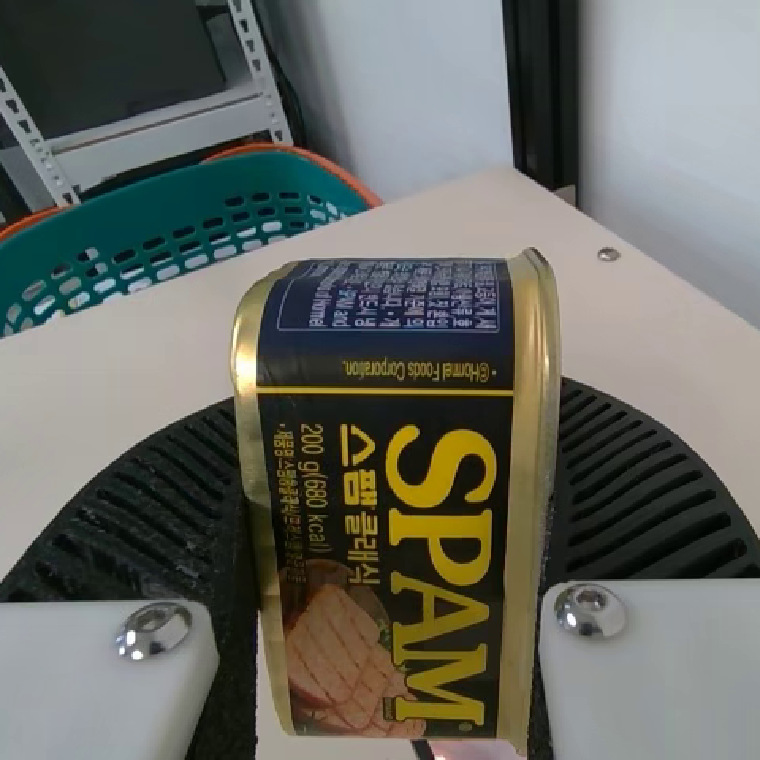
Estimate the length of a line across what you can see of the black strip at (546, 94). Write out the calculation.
Actual size ≈ 5.0 cm
Opposite edges: (509, 95), (576, 94)
Apparent size = √((576 - 509)² + (95 - 94)²) = 67 px
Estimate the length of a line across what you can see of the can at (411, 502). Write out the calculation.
Actual size ≈ 4.3 cm
Opposite edges: (251, 507), (547, 499)
Apparent size = √((547 - 251)² + (507 - 499)²) = 296 px
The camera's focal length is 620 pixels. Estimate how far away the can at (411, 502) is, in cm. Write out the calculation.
Depth = focal length · actual size / apparent size = 620 · 4.3 / 296 = 9.0 cm
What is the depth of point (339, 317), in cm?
8.7
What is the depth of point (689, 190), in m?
0.40
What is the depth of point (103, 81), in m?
1.33
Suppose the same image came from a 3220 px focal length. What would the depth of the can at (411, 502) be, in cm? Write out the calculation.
Depth = focal length · actual size / apparent size = 3220 · 4.3 / 296 = 46.8 cm
